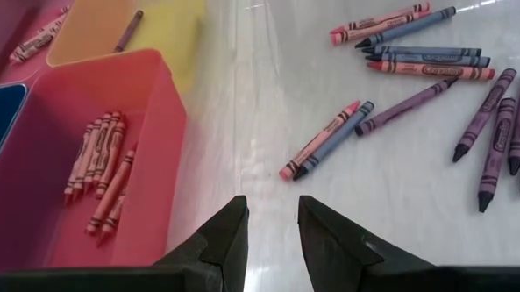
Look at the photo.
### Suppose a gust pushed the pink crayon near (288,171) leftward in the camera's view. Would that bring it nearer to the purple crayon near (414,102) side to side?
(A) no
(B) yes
A

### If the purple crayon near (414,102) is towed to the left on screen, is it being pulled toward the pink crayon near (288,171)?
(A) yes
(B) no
A

